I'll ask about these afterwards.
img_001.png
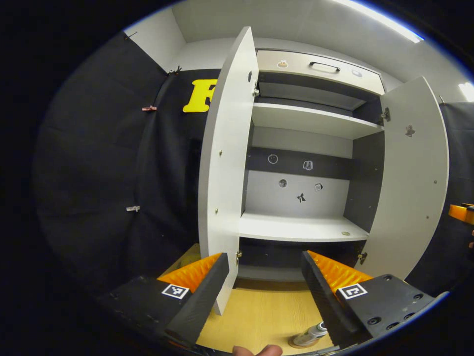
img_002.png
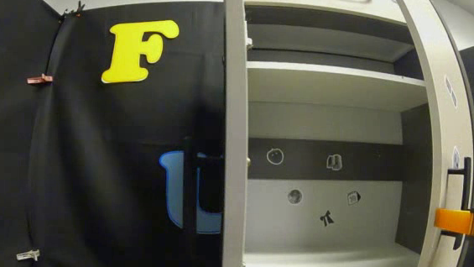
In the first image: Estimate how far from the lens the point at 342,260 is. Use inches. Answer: About 19.6 inches
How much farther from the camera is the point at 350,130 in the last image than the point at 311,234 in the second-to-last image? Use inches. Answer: 10.2 inches
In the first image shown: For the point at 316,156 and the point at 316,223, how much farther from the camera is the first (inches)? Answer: About 3.8 inches
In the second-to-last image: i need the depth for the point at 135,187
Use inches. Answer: About 33.0 inches
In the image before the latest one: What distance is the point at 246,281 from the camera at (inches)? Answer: About 21.6 inches
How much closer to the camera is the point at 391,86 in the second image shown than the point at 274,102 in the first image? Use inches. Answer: 5.8 inches
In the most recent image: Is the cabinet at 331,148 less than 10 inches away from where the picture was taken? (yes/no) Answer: No
